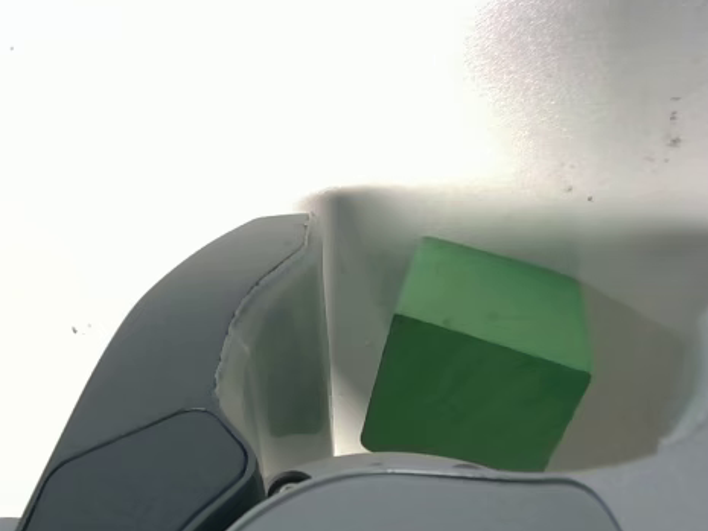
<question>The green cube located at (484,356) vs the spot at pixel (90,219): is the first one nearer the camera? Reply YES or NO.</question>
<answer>YES</answer>
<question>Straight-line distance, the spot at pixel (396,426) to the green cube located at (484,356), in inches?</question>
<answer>1.0 inches</answer>
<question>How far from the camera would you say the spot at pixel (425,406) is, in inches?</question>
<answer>5.0 inches</answer>
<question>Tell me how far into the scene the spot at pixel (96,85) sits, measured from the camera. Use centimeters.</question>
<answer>16.0 centimeters</answer>
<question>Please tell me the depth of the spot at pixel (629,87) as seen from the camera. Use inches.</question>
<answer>5.1 inches</answer>
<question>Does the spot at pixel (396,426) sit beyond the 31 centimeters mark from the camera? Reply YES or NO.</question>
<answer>NO</answer>
